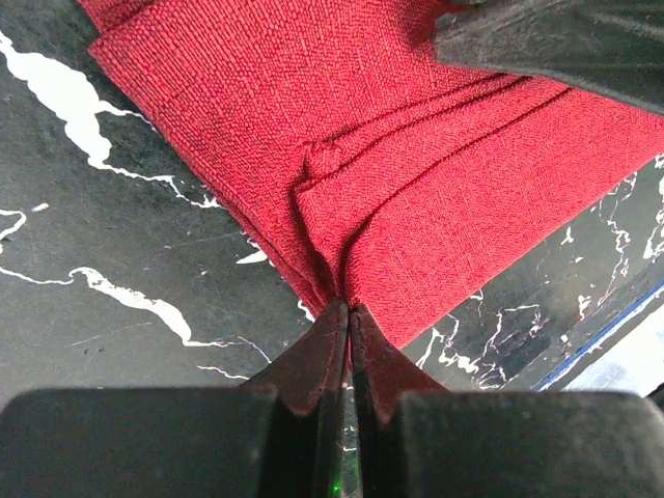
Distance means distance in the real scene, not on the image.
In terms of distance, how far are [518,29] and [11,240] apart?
0.424 feet

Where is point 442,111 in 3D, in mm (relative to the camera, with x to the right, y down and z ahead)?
(35, -43, 139)

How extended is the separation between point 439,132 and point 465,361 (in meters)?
0.19

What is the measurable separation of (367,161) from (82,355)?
108 mm

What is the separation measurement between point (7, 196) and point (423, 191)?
0.374ft

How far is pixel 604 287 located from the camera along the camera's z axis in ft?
1.08

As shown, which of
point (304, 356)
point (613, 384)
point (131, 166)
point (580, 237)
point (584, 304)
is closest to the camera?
point (304, 356)

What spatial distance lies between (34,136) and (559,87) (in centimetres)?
15.7

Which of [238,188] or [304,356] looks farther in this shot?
[238,188]

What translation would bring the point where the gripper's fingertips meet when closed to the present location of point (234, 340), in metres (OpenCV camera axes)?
(-0.042, 0.016, 0.024)

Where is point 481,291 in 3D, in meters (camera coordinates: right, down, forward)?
(0.082, 0.023, 0.240)

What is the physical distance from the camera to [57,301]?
0.425 ft

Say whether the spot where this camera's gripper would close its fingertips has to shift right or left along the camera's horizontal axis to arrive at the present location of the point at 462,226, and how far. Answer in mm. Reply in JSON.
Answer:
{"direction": "right", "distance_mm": 43}

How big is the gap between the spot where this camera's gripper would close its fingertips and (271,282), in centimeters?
3.2

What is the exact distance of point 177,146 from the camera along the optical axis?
11.0cm

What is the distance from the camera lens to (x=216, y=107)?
0.11 meters

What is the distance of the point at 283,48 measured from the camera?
110 millimetres

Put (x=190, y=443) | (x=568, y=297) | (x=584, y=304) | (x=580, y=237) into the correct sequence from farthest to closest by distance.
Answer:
(x=584, y=304)
(x=568, y=297)
(x=580, y=237)
(x=190, y=443)

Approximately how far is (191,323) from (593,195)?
0.17 m

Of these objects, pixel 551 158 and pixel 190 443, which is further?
pixel 551 158

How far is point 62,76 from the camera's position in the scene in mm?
98

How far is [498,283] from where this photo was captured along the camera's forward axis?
9.58 inches

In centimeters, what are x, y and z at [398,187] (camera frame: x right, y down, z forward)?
(2.2, -2.0, 14.6)

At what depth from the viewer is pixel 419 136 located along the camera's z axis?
13.8cm

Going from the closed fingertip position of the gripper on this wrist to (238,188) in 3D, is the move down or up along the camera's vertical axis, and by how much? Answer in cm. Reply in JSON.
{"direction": "up", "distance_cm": 3.6}

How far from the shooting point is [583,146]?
17.3 centimetres
